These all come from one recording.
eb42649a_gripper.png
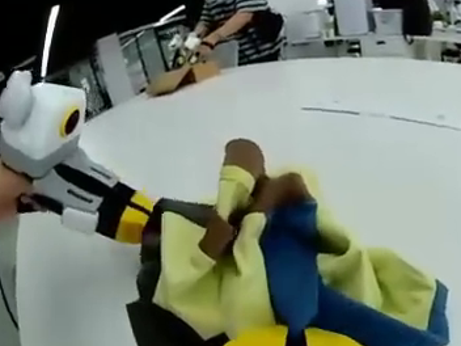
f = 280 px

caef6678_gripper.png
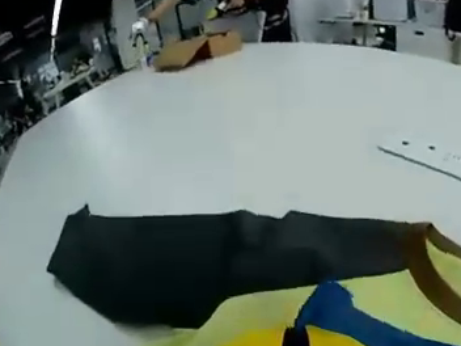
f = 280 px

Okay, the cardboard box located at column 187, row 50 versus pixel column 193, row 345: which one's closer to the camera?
pixel column 193, row 345

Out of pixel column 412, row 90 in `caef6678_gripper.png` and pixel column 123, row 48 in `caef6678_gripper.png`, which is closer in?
pixel column 412, row 90 in `caef6678_gripper.png`

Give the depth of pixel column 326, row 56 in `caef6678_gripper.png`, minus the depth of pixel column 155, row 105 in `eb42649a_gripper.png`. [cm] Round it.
-33 centimetres

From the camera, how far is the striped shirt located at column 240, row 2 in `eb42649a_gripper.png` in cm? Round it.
134 centimetres

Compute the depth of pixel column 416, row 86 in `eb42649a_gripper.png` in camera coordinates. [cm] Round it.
49 centimetres

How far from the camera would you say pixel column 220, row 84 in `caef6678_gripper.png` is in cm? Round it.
66 centimetres

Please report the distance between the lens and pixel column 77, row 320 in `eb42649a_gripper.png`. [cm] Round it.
21 centimetres

